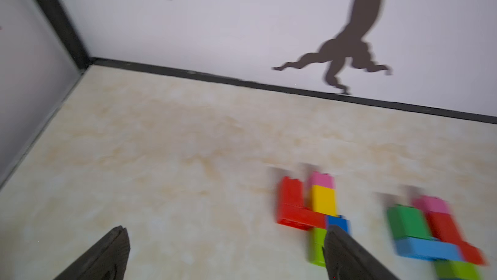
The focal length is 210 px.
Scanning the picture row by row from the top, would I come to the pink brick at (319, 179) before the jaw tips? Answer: Yes
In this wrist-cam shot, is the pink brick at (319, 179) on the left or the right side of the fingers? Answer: Right
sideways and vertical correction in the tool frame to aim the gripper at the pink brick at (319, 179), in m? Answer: 0.15 m right / 0.13 m down
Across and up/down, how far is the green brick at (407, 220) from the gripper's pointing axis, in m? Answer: 0.27 m right / 0.17 m down
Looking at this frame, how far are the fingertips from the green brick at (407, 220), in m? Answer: 0.35 m
